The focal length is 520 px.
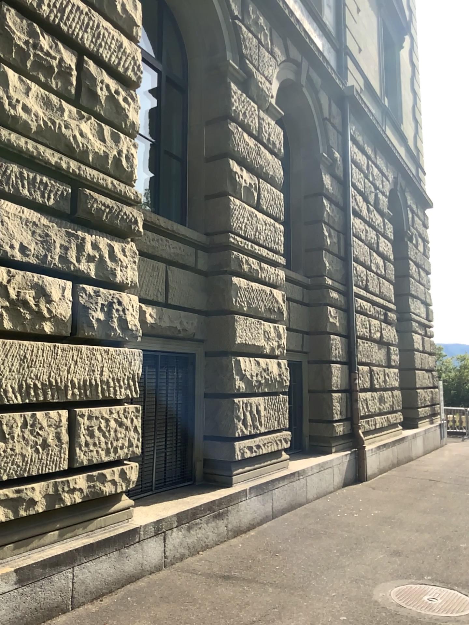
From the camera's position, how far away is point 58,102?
428cm

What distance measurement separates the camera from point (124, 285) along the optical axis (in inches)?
189

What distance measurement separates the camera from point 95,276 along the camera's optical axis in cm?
445

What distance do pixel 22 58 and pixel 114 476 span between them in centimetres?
345

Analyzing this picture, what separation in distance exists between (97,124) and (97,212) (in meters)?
0.85

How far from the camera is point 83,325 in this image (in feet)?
13.9

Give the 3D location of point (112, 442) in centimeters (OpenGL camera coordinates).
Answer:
(-104, -117, -443)

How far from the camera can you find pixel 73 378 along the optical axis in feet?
13.4

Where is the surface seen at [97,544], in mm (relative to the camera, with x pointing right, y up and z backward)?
(-1043, -1835, -3980)

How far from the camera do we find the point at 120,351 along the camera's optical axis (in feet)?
15.1

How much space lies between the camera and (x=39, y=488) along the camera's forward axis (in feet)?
12.3

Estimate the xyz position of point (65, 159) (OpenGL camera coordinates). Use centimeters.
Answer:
(-140, 123, -432)

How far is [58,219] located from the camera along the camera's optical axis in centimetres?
417

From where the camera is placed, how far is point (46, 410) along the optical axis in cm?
385
